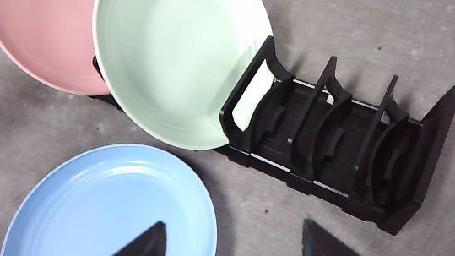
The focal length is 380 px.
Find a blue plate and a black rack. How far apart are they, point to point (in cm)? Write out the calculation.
Blue plate: pixel (108, 193), depth ≈ 39.0 cm
Black rack: pixel (340, 147), depth ≈ 38.9 cm
Offset across the image ≈ 24.2 cm
Depth offset = 39.0 - 38.9 = 0.1 cm
Straight-line distance = sqrt(offset across the image^2 + depth offset^2) = sqrt(24.2^2 + 0.1^2) = 24.2 cm
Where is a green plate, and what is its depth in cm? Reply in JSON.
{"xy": [181, 24], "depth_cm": 38.1}
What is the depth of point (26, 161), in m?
0.426
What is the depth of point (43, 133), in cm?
44.2
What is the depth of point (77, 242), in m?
0.368
